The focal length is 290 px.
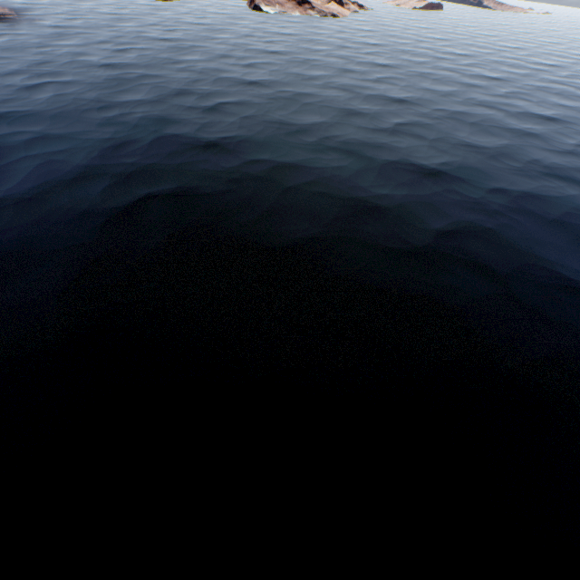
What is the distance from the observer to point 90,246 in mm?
16234

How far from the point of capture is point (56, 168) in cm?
2134

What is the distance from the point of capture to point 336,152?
2667 cm

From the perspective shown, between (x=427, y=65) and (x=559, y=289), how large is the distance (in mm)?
57744

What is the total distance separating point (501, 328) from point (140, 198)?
74.7 feet

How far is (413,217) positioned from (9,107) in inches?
1509

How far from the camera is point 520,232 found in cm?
2036

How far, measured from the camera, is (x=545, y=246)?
19453 mm

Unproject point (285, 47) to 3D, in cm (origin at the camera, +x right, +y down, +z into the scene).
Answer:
(-96, -4668, 5584)

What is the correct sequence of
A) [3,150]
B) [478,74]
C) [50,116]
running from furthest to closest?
[478,74], [50,116], [3,150]

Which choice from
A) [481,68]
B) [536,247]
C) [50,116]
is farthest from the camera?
[481,68]

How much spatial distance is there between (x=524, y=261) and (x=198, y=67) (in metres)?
47.6

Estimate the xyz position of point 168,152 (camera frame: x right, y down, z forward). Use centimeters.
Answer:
(-1018, -1147, 2422)

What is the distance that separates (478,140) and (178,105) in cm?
3266

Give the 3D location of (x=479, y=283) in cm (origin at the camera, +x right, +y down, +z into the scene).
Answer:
(1090, -39, 1666)

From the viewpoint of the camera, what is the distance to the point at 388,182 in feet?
77.7

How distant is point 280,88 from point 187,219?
30.3 metres

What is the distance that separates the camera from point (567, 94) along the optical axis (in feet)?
157

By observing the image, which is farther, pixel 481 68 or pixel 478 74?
pixel 481 68

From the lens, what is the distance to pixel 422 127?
107 ft

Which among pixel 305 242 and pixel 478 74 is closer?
pixel 305 242

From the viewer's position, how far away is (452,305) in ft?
50.2
